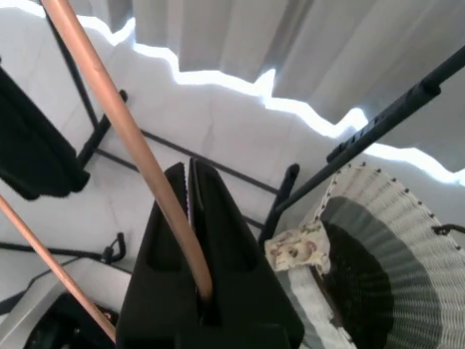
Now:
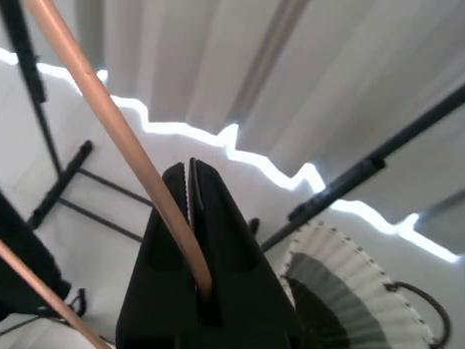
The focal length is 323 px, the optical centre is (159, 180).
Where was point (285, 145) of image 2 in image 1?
[328, 87]
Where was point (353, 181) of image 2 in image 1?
[401, 113]
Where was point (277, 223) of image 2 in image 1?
[317, 167]
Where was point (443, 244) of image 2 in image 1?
out of view
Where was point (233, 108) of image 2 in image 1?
[270, 51]
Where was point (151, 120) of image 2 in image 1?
[182, 70]
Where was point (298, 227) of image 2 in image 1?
[338, 169]
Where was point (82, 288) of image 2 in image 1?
[120, 232]
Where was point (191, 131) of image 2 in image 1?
[225, 79]
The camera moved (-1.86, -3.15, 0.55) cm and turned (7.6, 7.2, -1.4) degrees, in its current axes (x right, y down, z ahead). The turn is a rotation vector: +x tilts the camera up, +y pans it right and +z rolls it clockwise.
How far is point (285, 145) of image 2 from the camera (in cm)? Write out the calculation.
Same point in image 1: (328, 87)
Lens distortion: small
With the camera's turn undone = (328, 87) rotated by (-7.6, -7.2, 1.4) degrees = (277, 139)
Shift in x = 277 − 285 = -8 px, too small to triangulate
Depth ≈ 115.1 cm
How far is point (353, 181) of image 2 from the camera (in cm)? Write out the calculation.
Same point in image 1: (401, 113)
Lens distortion: too large to triangulate
Depth ≈ 56.6 cm
